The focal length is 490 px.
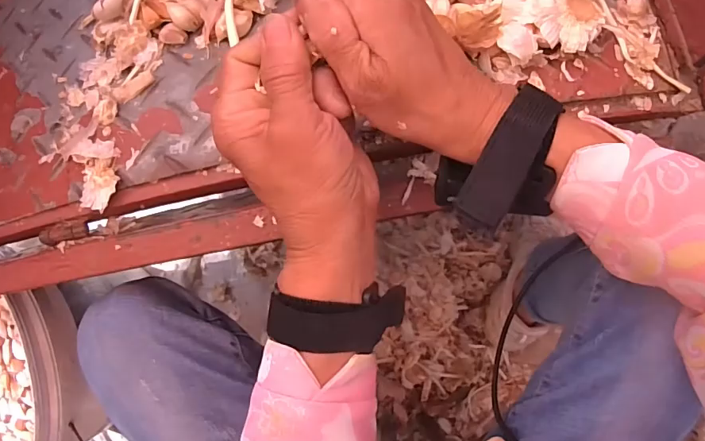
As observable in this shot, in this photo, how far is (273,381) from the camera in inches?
9.23

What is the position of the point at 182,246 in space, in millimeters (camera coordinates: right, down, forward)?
(-114, 17, 314)

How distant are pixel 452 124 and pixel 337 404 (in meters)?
0.14

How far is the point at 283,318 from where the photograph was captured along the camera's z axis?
0.763 feet

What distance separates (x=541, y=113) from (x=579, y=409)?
22.6cm

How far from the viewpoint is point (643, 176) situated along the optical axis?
0.19m

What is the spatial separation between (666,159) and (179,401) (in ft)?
1.11

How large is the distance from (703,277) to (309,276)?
19.1 cm

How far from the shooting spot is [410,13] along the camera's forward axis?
0.20 metres

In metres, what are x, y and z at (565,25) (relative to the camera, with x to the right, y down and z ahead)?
(0.140, -0.131, 0.285)

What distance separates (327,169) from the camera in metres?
0.21

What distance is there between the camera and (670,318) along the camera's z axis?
252mm

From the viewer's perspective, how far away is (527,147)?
0.663ft

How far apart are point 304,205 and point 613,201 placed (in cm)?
14.1

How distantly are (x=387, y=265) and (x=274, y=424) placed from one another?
448 millimetres

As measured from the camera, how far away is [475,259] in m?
0.66

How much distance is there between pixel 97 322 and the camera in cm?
32.4

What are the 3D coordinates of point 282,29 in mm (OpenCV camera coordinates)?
(-32, -86, 209)
